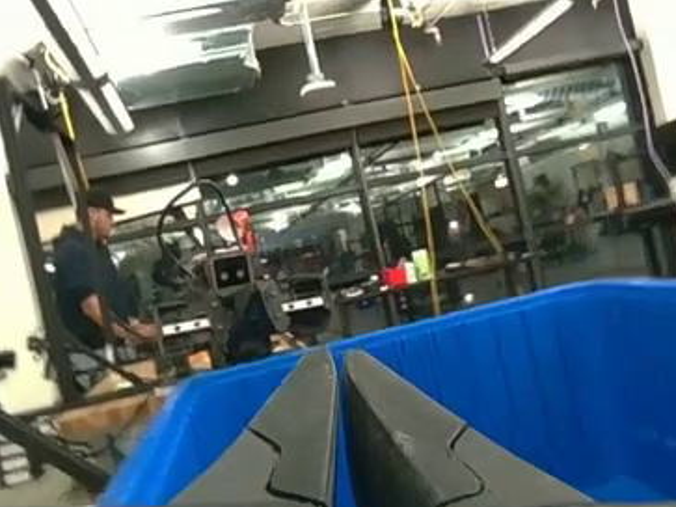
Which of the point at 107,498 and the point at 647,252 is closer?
the point at 107,498

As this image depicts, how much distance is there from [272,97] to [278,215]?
3.168 feet

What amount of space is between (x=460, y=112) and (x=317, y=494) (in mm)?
5321

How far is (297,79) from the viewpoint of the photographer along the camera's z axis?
5.019 m

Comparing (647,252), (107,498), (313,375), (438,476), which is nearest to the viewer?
(438,476)

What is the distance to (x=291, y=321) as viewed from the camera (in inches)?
24.16

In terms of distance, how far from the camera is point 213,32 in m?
4.076

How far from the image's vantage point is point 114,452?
168.8 cm

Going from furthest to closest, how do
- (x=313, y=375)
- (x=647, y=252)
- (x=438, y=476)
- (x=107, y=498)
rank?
(x=647, y=252) → (x=107, y=498) → (x=313, y=375) → (x=438, y=476)

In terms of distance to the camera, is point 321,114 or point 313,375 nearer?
point 313,375

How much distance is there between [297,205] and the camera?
16.299 ft

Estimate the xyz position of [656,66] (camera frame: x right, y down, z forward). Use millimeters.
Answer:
(2541, -1498, 5078)

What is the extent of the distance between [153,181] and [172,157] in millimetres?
248

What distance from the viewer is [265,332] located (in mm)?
594

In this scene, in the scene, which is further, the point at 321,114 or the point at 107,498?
the point at 321,114

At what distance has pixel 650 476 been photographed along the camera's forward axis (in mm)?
575

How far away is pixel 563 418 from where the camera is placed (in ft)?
2.010

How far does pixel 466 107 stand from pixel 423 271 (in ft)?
4.950

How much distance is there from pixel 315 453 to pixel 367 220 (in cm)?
496.0

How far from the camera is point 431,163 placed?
5094 mm

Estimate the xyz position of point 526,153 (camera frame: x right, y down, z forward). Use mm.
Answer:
(1546, -823, 5177)

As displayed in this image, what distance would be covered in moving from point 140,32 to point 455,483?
14.011 feet

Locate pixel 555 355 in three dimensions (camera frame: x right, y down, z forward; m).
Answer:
(0.214, 0.101, 0.614)
